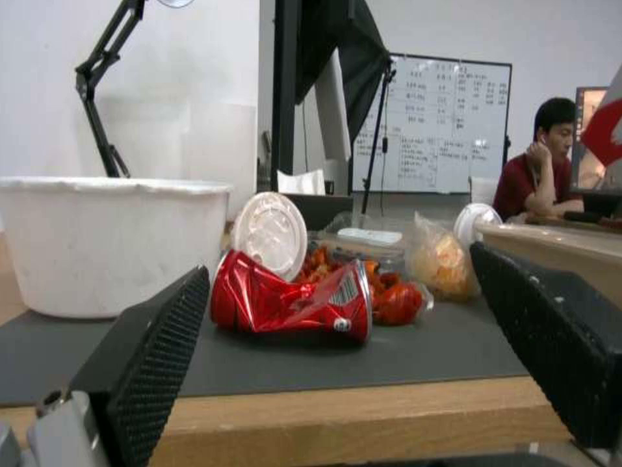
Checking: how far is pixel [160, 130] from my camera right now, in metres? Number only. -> 0.739
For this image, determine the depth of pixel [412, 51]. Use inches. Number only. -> 106.1
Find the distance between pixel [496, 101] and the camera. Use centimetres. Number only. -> 280.2
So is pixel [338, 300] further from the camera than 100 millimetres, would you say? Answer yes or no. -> Yes
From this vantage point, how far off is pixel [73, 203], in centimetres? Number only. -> 24.6
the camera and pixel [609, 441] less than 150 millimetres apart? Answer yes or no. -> Yes
